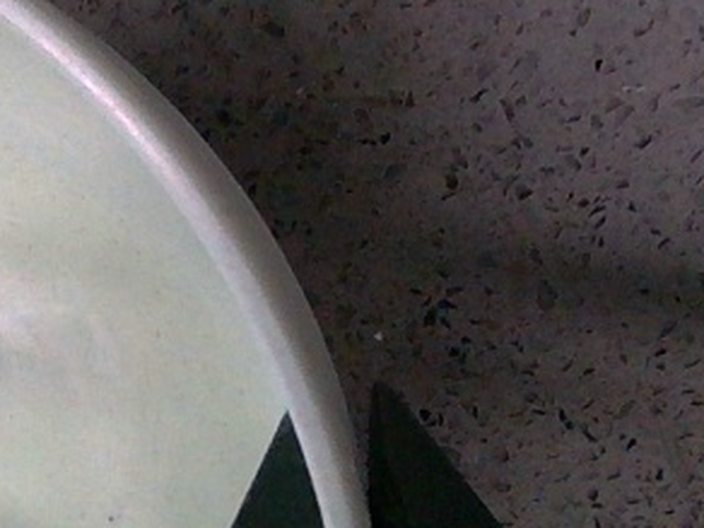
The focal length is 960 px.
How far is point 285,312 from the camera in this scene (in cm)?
7.5

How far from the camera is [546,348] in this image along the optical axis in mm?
156

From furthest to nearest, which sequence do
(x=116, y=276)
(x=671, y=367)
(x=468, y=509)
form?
1. (x=671, y=367)
2. (x=116, y=276)
3. (x=468, y=509)

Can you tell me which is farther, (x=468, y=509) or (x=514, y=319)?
(x=514, y=319)

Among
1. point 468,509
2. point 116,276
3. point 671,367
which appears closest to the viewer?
point 468,509

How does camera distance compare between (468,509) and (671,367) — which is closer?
(468,509)

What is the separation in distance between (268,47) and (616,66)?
0.188ft

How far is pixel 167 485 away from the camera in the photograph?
13.0 centimetres

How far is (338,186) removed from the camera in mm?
161

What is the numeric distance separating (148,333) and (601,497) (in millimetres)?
74

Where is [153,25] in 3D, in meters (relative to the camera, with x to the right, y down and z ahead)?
(-0.036, -0.043, 0.166)

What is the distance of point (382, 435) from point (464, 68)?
0.285 feet

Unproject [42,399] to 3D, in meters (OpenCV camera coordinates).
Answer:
(-0.045, 0.019, 0.135)

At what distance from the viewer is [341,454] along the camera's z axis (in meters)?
0.079

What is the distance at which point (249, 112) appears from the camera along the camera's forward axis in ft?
0.535

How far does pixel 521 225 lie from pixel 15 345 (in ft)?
0.265

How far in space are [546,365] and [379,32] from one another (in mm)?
61

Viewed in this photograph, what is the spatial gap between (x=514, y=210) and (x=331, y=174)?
0.030m

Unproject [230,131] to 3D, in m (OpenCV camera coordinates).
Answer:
(-0.021, -0.023, 0.163)

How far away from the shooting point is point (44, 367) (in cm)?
13.4

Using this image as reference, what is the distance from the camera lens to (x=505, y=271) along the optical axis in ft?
0.516

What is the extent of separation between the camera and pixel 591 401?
0.154 meters

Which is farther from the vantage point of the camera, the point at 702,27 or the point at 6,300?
the point at 702,27
